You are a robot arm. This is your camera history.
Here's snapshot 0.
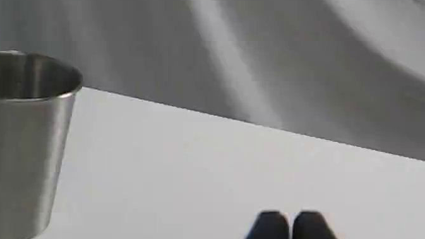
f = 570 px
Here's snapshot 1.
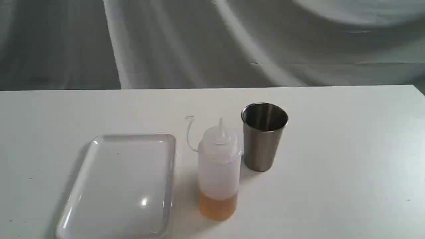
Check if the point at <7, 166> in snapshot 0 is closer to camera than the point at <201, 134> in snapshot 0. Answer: yes
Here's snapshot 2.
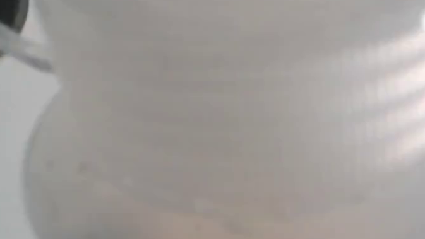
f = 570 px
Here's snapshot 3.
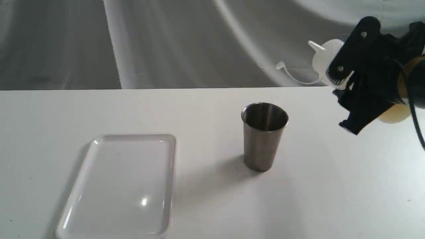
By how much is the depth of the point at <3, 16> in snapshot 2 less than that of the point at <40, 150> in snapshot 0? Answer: 18.7cm
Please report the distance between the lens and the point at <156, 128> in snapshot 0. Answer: 67.8cm
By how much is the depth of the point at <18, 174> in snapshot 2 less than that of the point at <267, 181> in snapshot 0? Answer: 26.3cm
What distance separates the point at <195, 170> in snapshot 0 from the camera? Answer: 60.2cm
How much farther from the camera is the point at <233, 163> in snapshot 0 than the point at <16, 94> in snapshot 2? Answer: 26.5cm
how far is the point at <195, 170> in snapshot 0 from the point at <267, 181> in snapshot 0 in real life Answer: 7.6cm
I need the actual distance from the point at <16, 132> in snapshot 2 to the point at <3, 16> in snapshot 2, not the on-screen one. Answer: 13.5cm
